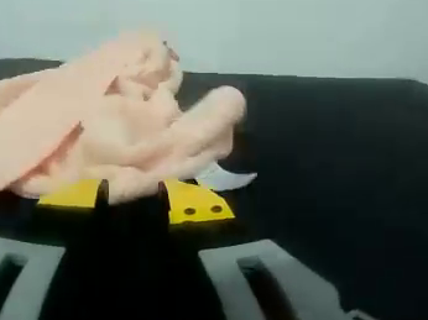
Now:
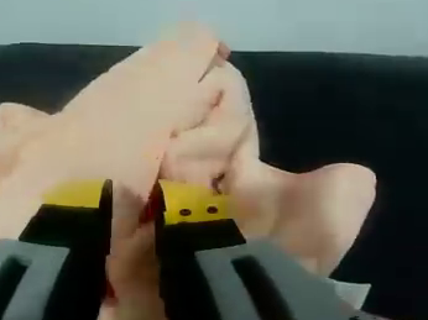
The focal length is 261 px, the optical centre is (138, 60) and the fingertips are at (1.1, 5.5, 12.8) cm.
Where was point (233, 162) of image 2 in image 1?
[156, 90]
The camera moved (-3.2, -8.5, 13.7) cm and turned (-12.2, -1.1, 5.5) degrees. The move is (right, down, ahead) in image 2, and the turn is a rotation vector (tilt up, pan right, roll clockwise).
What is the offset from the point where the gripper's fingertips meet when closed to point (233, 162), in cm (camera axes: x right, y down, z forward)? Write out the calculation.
Same point in image 1: (156, 90)
Lens distortion: large, but it mostly cancels out here
Corrected for the turn = (156, 90) rotated by (12.2, 1.1, -5.5) degrees = (161, 32)
Disparity in y = 32 − 162 = -130 px
Pixels from centre = 32 − 60 = -28 px
Depth = (focal length × move down − pixels from centre × move ahead) ÷ disparity = (261 × (-8.5) − (-28) × 13.7) ÷ (-130) = (-2218.5 − (-383.6)) ÷ (-130) = -1834.9 ÷ (-130) = 14.1 cm
Right of the camera ≈ 5.7 cm
Down from the camera ≈ 6.2 cm
Offset = (right, down, depth) − fingertips = (5.7, 6.2, 14.1) − (1.1, 5.5, 12.8) = (4.6, 0.7, 1.3) cm
Is that point where the fingertips would close? maybe
